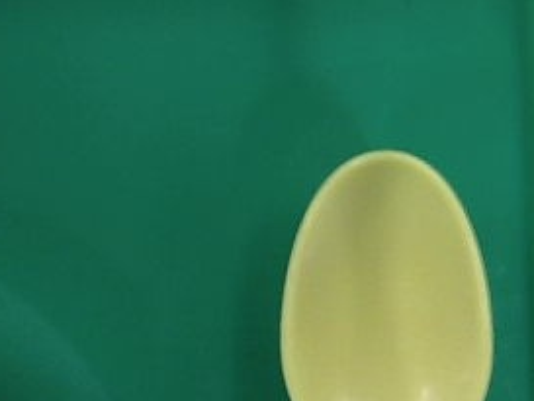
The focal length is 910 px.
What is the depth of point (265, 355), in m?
0.164
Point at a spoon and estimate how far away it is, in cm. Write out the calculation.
Position in the image: (388, 343)
Opposite edges: (282, 354), (491, 354)
Size in the image = 491 - 282 = 209 px
True size ~ 3.3 cm
Distance = focal length * true size / size in the image = 910 * 3.3 / 209 = 14.4 cm
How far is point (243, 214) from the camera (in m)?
0.161
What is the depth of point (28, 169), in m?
0.156
